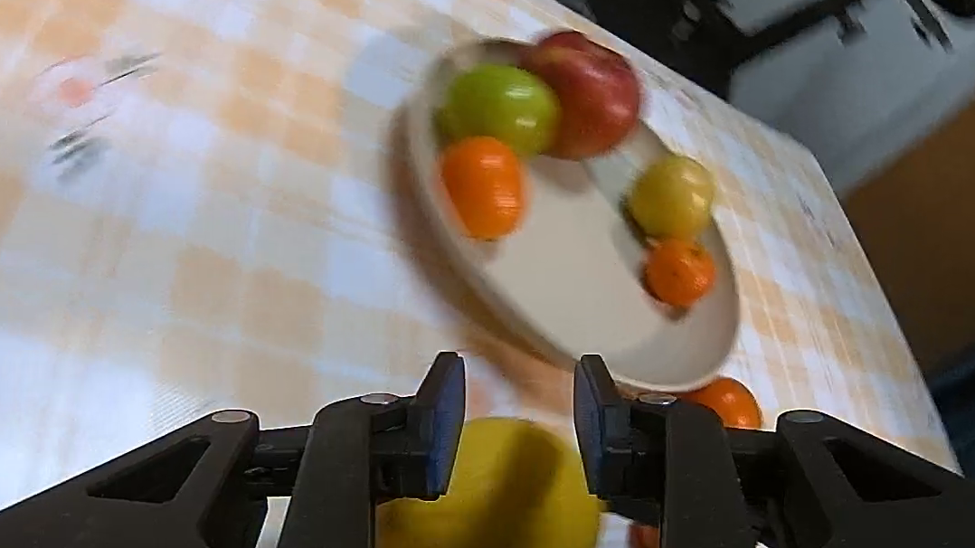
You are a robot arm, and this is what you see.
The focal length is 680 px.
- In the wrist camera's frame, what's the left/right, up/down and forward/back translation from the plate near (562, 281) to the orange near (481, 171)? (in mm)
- 33 mm left, 46 mm up, 41 mm back
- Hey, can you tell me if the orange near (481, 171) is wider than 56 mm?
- No
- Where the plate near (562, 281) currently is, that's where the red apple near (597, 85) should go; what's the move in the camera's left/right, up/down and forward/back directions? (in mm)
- 18 mm left, 89 mm down, 14 mm back
